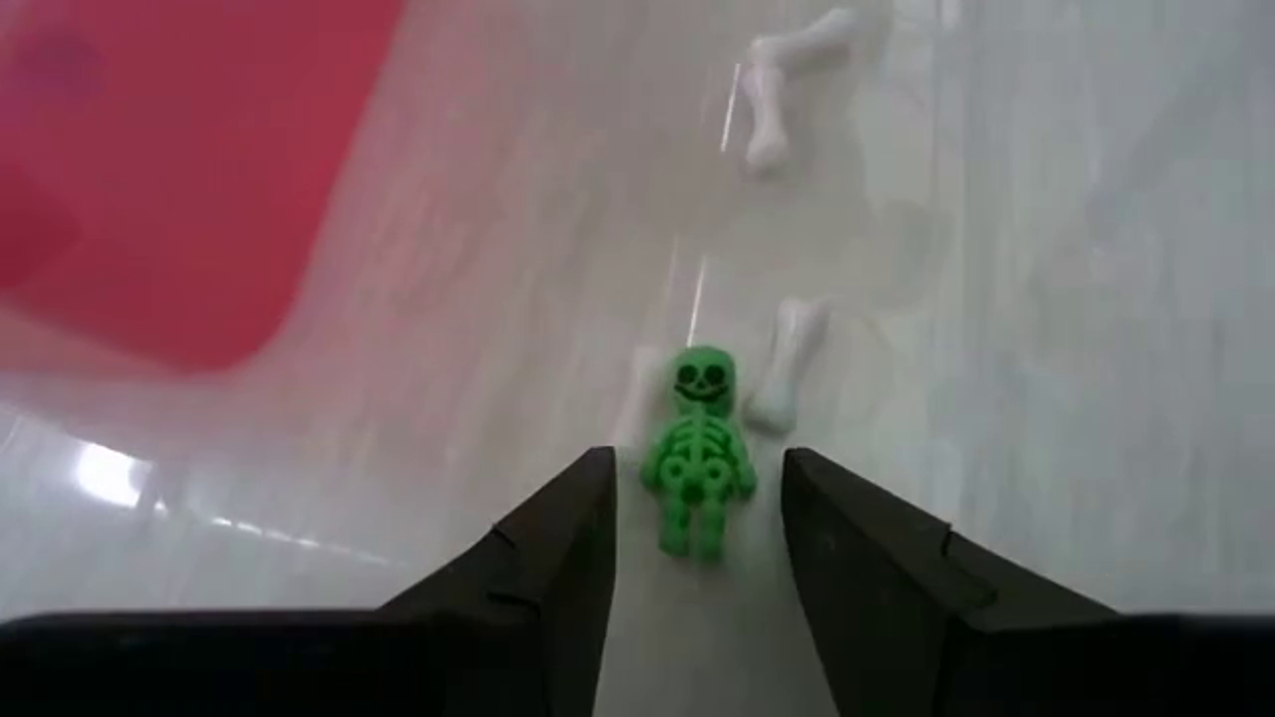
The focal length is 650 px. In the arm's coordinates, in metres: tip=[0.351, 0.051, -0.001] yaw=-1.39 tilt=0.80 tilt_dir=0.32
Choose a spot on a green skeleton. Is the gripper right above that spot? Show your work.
Green skeleton: pixel (698, 449)
Going straight down, the gripper lands at: (702, 477)
Offset right in the image ≈ 0.000 m
Offset up in the image ≈ 0.003 m
Image right, in the arm's axes = (cos(yaw), sin(yaw)) = (cos(-1.39), sin(-1.39)) = (0.180, -0.984)
Image up, in the arm's axes = (-sin(yaw), cos(yaw)) = (0.984, 0.180)
Move = offset right × image right + offset up × image up = 0.000 × (0.180, -0.984) + 0.003 × (0.984, 0.180) = (0.003, 0.001) m
Goal = tip + move = (0.351, 0.051) + (0.003, 0.001) = (0.354, 0.052) m
Length of the move = √(0.003² + 0.001²) = 0.003 m
Lined up (within 0.02 m)? 0.003 < 0.02, so yes
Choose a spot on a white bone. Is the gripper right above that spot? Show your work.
White bone: pixel (791, 363)
Going straight down, the gripper lands at: (702, 477)
Offset right in the image ≈ 0.017 m
Offset up in the image ≈ 0.020 m
Image right, in the arm's axes = (cos(yaw), sin(yaw)) = (cos(-1.39), sin(-1.39)) = (0.180, -0.984)
Image up, in the arm's axes = (-sin(yaw), cos(yaw)) = (0.984, 0.180)
Move = offset right × image right + offset up × image up = 0.017 × (0.180, -0.984) + 0.020 × (0.984, 0.180) = (0.023, -0.013) m
Goal = tip + move = (0.351, 0.051) + (0.023, -0.013) = (0.374, 0.038) m
Length of the move = √(0.023² + (-0.013)²) = 0.026 m
Lined up (within 0.02 m)? 0.026 ≥ 0.02, so no
